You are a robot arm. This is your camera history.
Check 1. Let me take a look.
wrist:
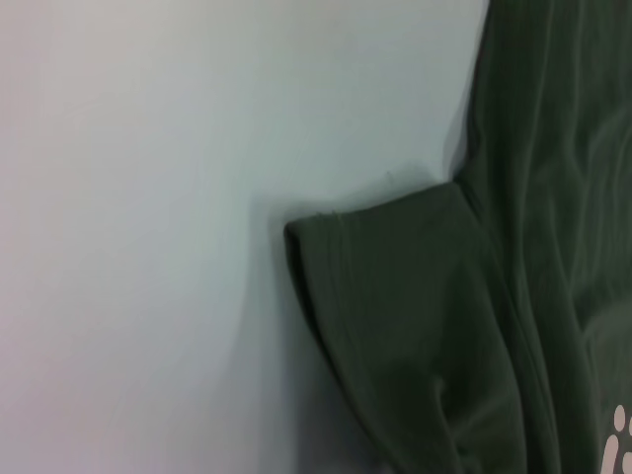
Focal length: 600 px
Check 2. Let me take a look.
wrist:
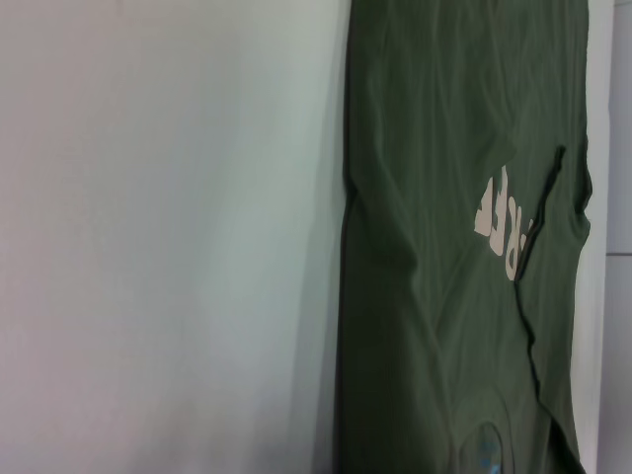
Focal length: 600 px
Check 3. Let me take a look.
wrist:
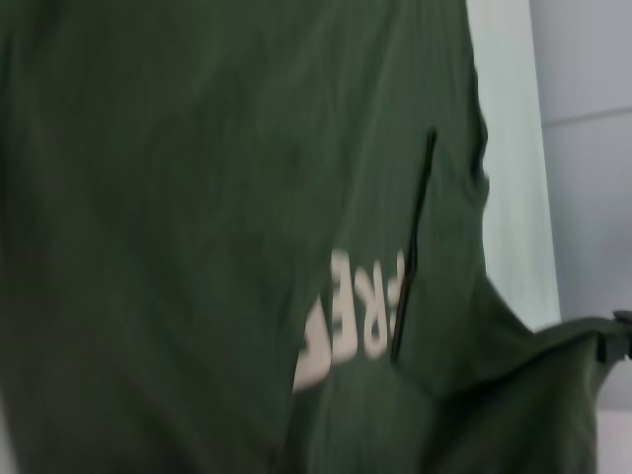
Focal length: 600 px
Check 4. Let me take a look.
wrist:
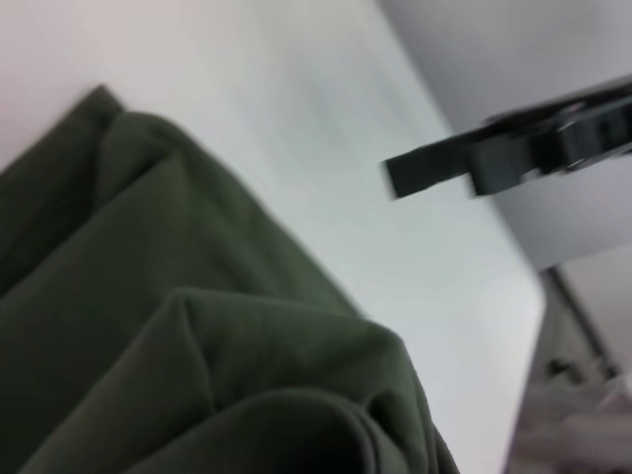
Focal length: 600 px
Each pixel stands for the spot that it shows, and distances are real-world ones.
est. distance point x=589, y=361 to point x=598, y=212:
2.337 metres.
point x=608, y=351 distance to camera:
2.686 metres.
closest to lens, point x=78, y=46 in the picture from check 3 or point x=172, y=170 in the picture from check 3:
Point x=78, y=46 in the picture from check 3.
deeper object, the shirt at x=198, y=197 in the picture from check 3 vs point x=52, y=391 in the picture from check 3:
The shirt at x=198, y=197 in the picture from check 3.
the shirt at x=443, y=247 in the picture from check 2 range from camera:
0.259 metres.
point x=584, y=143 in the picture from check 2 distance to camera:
0.579 metres.
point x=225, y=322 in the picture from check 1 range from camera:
0.168 metres.
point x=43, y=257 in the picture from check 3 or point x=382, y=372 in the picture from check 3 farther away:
Point x=382, y=372 in the picture from check 3.
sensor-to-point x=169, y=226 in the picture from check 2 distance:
0.123 metres.
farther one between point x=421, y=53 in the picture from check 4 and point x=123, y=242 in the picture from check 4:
Point x=421, y=53 in the picture from check 4.
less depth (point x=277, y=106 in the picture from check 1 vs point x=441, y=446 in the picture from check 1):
Point x=277, y=106 in the picture from check 1.
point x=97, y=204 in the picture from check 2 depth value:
0.108 metres.
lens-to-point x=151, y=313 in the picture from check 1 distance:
0.154 metres.
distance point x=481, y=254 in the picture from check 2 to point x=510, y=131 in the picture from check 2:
0.082 metres.
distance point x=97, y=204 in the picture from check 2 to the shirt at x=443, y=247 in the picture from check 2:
0.179 metres.
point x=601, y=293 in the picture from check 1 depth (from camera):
0.297 metres.
